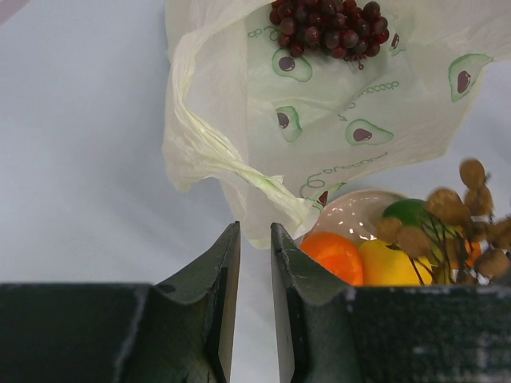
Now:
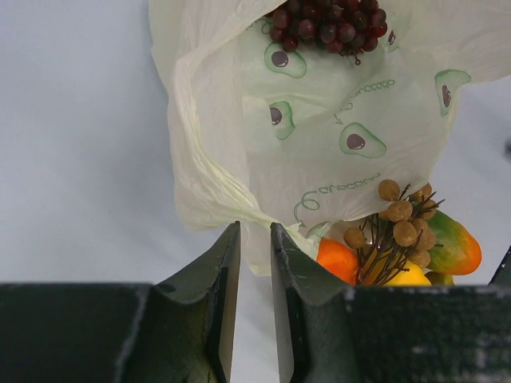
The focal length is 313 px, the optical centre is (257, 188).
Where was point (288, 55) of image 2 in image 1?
[295, 60]
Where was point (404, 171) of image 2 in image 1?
moved
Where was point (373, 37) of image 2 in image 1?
[375, 44]
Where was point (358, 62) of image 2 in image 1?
[361, 67]
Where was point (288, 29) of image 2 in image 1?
[295, 36]
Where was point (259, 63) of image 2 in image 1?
[267, 68]
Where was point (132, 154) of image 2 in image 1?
[147, 150]
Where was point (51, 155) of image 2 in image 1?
[74, 149]
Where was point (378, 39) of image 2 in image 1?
[381, 45]
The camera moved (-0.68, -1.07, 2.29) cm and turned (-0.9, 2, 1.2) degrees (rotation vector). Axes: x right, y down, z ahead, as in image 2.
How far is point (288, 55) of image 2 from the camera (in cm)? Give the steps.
In image 1: (295, 60)
Lens distortion: small
Without the rotation = (295, 60) rotated by (0.9, -2, -1.2) degrees = (281, 54)
Disparity in x = 281 - 288 = -7 px, too small to triangulate
Estimated depth ≈ 39.8 cm
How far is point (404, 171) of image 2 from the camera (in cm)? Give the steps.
In image 1: it moved, so can't triangulate
Estimated depth ≈ 31.1 cm
